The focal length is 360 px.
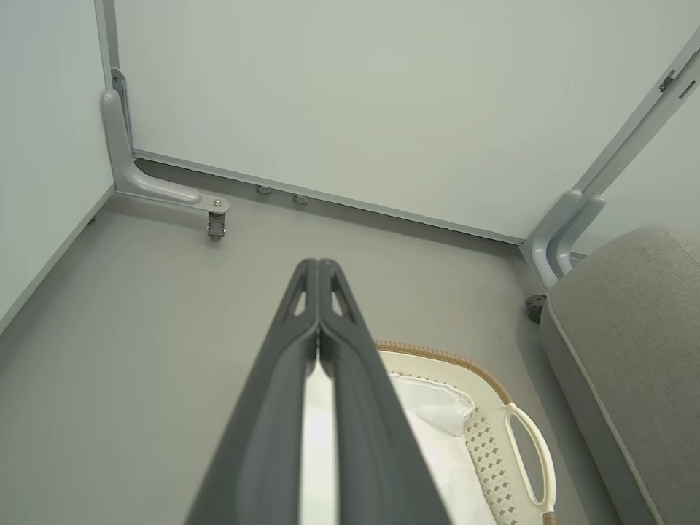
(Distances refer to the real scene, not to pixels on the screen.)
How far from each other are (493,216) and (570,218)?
0.17m

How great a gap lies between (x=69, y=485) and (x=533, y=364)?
77.4cm

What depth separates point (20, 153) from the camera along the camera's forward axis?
349mm

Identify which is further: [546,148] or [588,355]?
[546,148]

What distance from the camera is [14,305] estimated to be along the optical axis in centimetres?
39.8

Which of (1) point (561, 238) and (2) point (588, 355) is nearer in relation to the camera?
(2) point (588, 355)

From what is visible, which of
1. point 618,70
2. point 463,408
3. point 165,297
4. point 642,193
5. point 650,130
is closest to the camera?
point 463,408

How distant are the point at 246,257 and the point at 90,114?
1.156ft

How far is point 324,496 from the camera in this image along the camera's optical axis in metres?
0.39

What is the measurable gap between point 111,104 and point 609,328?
0.83 m

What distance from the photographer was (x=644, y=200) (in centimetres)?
84.6

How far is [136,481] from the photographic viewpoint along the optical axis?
1.290 feet

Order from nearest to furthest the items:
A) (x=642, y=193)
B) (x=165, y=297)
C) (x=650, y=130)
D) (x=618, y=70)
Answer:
(x=165, y=297)
(x=618, y=70)
(x=650, y=130)
(x=642, y=193)

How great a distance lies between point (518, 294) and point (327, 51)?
67.1 centimetres

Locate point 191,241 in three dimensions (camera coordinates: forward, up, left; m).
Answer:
(0.674, 0.042, 0.314)

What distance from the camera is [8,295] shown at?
1.252ft

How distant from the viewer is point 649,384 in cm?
50.0

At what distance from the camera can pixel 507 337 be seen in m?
0.77

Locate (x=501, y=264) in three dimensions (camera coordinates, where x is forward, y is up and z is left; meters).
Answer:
(0.942, -0.003, -0.380)

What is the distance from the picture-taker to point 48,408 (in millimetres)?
408

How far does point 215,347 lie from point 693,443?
624 mm

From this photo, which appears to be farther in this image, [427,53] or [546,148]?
[546,148]

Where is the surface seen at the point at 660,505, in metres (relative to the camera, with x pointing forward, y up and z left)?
(0.451, -0.295, -0.376)
